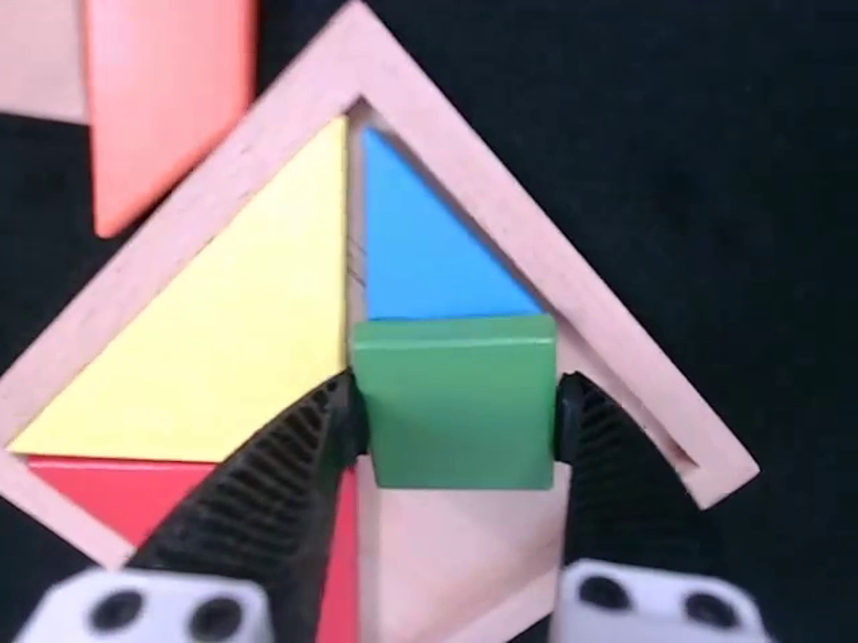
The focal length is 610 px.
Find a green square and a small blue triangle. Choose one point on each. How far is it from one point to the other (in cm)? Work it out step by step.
Green square: pixel (457, 391), depth: about 11.4 cm
Small blue triangle: pixel (431, 271), depth: about 11.4 cm
Offset in the image plane: about 2.3 cm
Depth offset = 11.4 - 11.4 = 0.0 cm
Straight-line distance = sqrt(offset in the image plane^2 + depth offset^2) = sqrt(2.3^2 + 0.0^2) = 2.3 cm
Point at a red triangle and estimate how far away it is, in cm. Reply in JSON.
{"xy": [129, 494], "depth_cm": 13.1}
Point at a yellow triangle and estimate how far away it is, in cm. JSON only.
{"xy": [243, 334], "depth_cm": 11.9}
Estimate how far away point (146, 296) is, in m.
0.116
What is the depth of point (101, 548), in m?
0.136
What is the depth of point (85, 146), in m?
0.109
